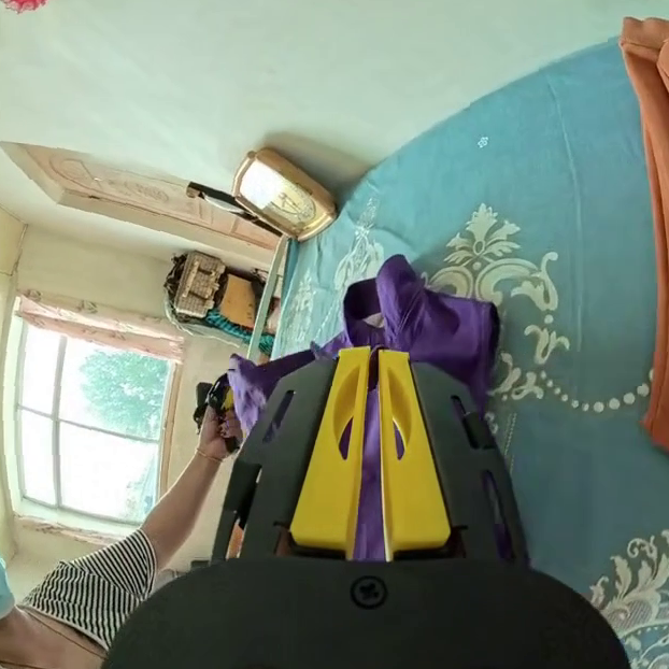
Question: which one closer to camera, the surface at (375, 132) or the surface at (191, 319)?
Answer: the surface at (375, 132)

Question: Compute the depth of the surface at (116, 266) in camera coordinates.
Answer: 2.826 m

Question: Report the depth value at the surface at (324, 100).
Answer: 0.634 m

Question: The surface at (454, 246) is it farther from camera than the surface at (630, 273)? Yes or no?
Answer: yes

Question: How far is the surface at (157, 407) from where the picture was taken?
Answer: 3.226 m

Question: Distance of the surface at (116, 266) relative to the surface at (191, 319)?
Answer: 1.213 m

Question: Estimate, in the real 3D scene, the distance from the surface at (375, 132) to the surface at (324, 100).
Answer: 0.162 m

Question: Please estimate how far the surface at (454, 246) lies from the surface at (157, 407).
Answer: 3.729 m

